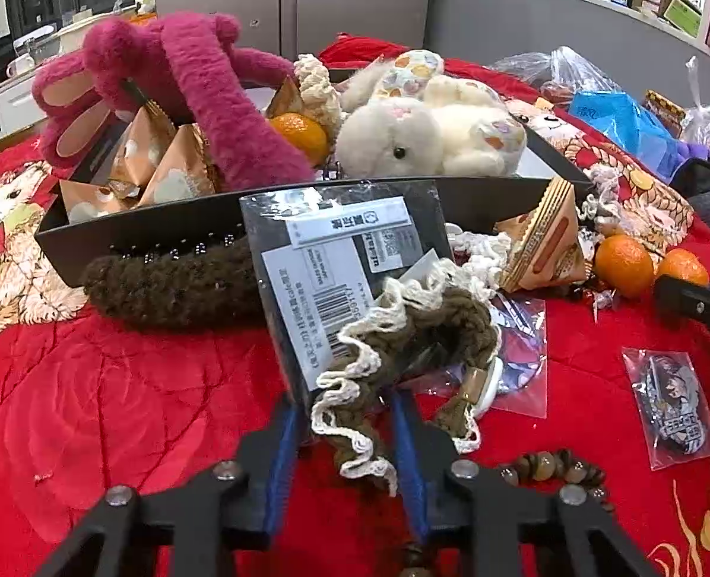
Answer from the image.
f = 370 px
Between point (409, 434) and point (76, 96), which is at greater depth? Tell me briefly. Comparing how far point (409, 434) and point (76, 96) are from the camera, the farther is point (76, 96).
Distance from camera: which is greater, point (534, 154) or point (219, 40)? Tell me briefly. Between point (534, 154) and point (219, 40), the greater distance from the camera belongs to point (534, 154).
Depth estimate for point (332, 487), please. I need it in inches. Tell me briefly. Point (332, 487) has a depth from the camera of 4.1 inches.
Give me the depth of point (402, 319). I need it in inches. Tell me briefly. Along the camera's viewing axis, point (402, 319) is 4.1 inches out.
